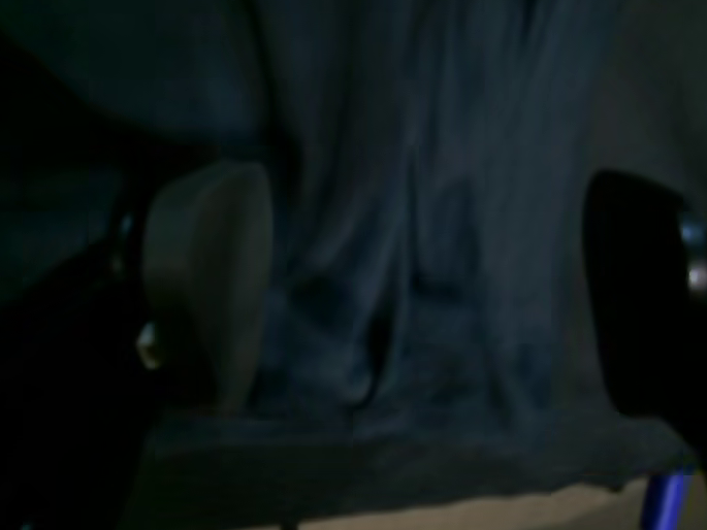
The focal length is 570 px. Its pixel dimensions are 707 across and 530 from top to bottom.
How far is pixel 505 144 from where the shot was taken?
0.17 m

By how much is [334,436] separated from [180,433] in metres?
0.05

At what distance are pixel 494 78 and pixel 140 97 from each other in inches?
3.75

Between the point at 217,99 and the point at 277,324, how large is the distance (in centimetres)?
6.9

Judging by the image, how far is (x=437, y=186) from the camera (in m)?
0.17

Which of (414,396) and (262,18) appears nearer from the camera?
(262,18)

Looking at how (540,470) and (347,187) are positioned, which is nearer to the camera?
(347,187)

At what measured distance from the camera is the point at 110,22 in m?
0.14

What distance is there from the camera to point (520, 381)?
212 mm

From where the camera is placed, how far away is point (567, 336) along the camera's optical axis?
0.21 meters

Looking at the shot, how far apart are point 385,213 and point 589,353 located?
0.351ft

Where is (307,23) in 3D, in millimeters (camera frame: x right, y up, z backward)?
(-11, 61, -145)

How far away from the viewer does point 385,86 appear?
0.15 metres

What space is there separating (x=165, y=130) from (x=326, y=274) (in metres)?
0.06

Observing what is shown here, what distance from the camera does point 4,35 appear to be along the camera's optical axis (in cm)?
13.4

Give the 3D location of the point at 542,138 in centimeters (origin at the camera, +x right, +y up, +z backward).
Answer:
(6.0, 4.0, -17.3)

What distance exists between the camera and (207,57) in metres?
0.14

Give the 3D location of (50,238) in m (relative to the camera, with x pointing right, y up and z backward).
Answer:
(-0.076, 0.007, -0.153)

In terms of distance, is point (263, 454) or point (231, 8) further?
point (263, 454)

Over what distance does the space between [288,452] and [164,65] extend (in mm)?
130

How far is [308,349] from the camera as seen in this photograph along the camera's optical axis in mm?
186
